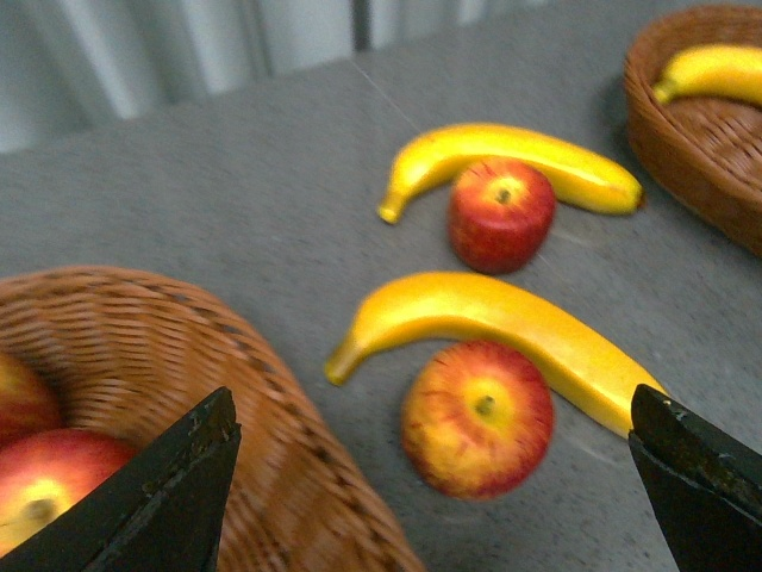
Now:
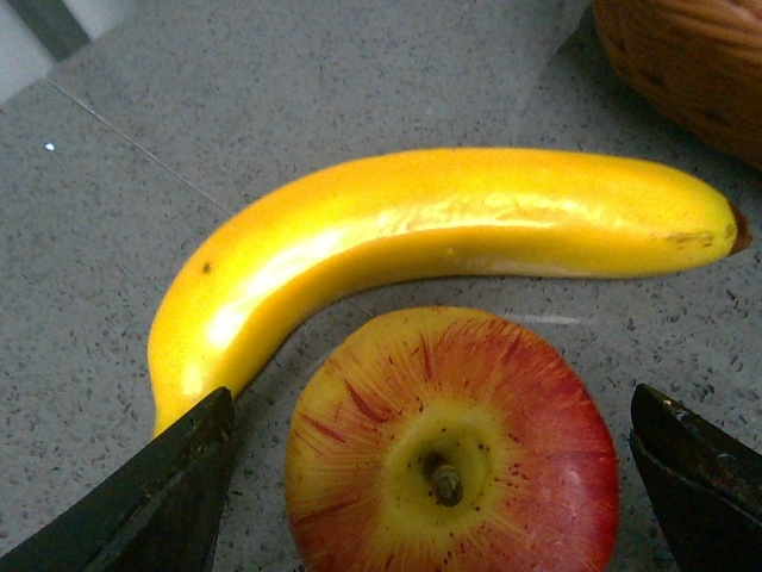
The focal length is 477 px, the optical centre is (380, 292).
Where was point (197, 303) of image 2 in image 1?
[421, 152]
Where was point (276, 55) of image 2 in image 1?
[464, 84]
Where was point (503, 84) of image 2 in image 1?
[571, 128]
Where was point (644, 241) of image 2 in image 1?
[599, 186]
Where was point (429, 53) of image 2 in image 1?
[540, 105]
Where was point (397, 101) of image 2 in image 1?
[517, 120]
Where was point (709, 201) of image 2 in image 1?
[630, 180]
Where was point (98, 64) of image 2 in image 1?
[371, 61]
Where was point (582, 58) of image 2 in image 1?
[614, 130]
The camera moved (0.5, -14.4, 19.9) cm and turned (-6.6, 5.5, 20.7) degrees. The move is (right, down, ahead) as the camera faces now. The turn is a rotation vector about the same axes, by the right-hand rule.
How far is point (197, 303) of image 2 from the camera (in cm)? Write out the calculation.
Match in image 1: (421, 152)
Lens distortion: small
Without the rotation = (421, 152) rotated by (6.6, -5.5, -20.7) degrees = (312, 93)
Disparity in y = 93 - 303 = -210 px
Pixels from centre = 93 - 292 = -199 px
Depth = (focal length * move down - pixels from centre * move ahead) / disparity = (477 * (-14.4) - (-199) * 19.9) / (-210) = (-6868.8 - (-3960.1)) / (-210) = -2908.7 / (-210) = 13.9 cm
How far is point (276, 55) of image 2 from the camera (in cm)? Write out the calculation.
Match in image 1: (464, 84)
Lens distortion: small
Without the rotation = (464, 84) rotated by (6.6, -5.5, -20.7) degrees = (329, 8)
Disparity in x = 329 - 276 = 53 px
Pixels from centre = 329 - 380 = -51 px
Depth = (focal length * move right - pixels from centre * move ahead) / disparity = (477 * 0.5 - (-51) * 19.9) / 53 = (238.5 - (-1014.9)) / 53 = 1253.4 / 53 = 23.6 cm
